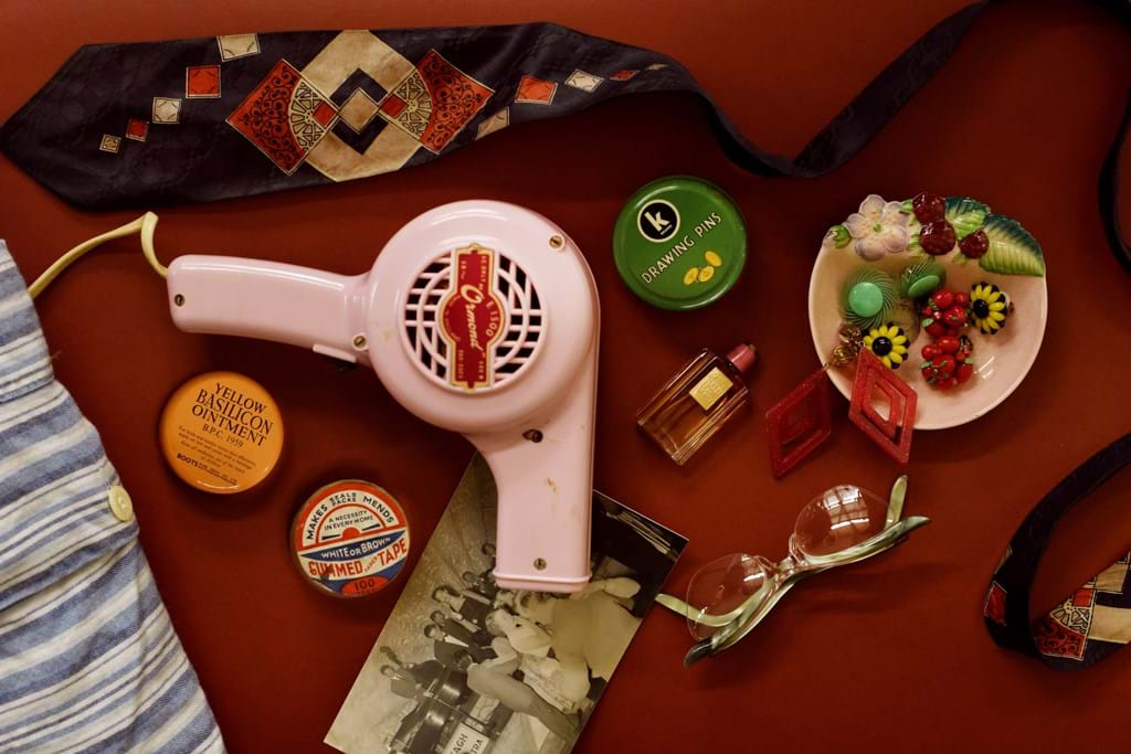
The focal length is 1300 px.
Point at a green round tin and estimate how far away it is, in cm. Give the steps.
Pixel: (679, 243)
Endpoints: (634, 293), (725, 192)
Size in the image = √((725 - 634)² + (293 - 192)²) = 136 px
True size ≈ 7.1 cm
Depth = focal length × true size / size in the image = 1300 × 7.1 / 136 = 67.9 cm
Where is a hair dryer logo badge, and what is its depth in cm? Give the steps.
Pixel: (472, 318)
Endpoints: (471, 389), (473, 243)
Size in the image = √((473 - 471)² + (389 - 243)²) = 146 px
True size ≈ 7.2 cm
Depth = focal length × true size / size in the image = 1300 × 7.2 / 146 = 64.1 cm
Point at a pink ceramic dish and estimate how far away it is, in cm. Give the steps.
Pixel: (987, 349)
Endpoints: (809, 297), (1033, 361)
Size in the image = √((1033 - 809)² + (361 - 297)²) = 233 px
True size ≈ 12.2 cm
Depth = focal length × true size / size in the image = 1300 × 12.2 / 233 = 68.1 cm
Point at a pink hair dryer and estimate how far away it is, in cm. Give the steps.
Pixel: (453, 354)
Endpoints: (188, 255), (592, 453)
Size in the image = √((592 - 188)² + (453 - 255)²) = 450 px
True size ≈ 22.5 cm
Depth = focal length × true size / size in the image = 1300 × 22.5 / 450 = 65.0 cm
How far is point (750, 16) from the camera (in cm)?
68.8
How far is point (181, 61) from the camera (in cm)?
68.8
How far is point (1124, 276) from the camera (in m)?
0.701
